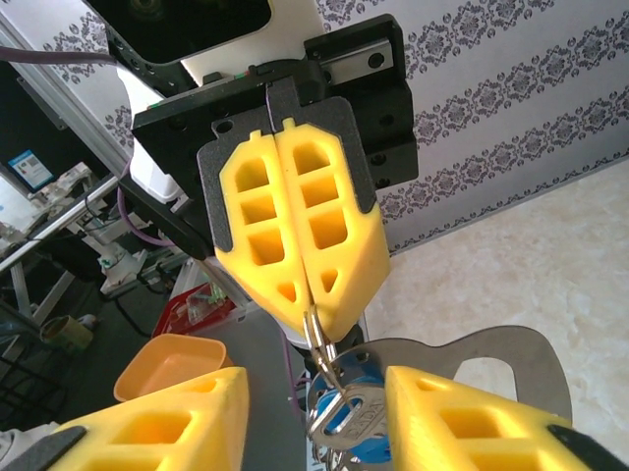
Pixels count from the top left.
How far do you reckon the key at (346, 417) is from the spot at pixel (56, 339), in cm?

Somewhere around 343.3 centimetres.

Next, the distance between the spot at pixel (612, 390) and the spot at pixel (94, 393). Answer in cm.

They're about 276.5 centimetres apart.

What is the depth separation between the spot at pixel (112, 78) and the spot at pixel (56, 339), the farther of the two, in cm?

It's 220.0 centimetres farther away.

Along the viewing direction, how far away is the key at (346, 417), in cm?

11.7 centimetres, roughly.

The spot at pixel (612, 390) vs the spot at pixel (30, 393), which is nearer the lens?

The spot at pixel (612, 390).

